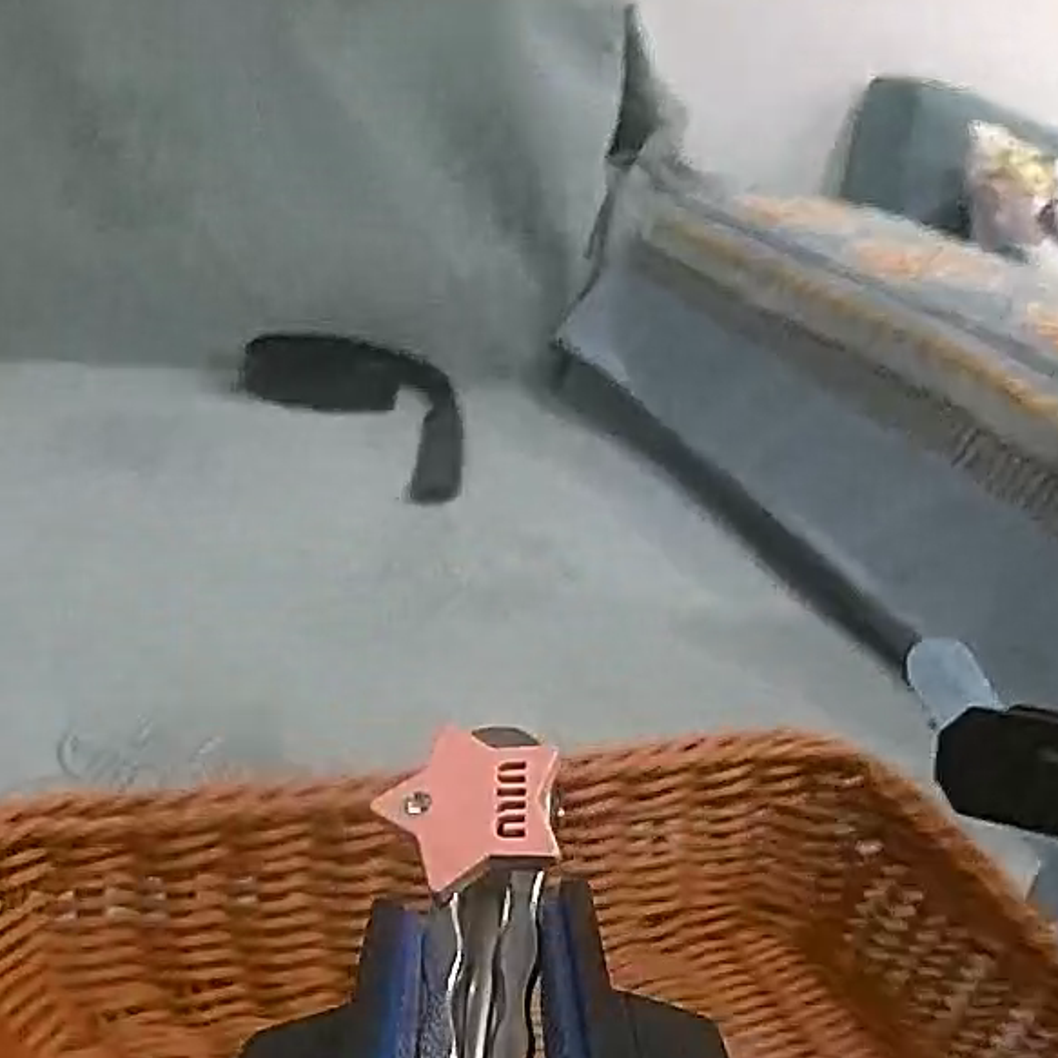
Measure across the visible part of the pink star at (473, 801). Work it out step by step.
True size ~ 2.1 cm
Edge pixels: (396, 825), (554, 777)
Size in the image = sqrt((554 - 396)**2 + (825 - 777)**2) = 165 px
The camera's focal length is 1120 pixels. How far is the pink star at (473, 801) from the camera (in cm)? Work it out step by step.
Distance = focal length * true size / size in the image = 1120 * 2.1 / 165 = 14.3 cm
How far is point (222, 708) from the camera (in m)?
0.438
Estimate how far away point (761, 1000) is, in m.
0.314
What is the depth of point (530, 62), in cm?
101.0
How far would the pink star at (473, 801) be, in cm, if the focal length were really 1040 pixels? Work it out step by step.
Distance = focal length * true size / size in the image = 1040 * 2.1 / 165 = 13.2 cm
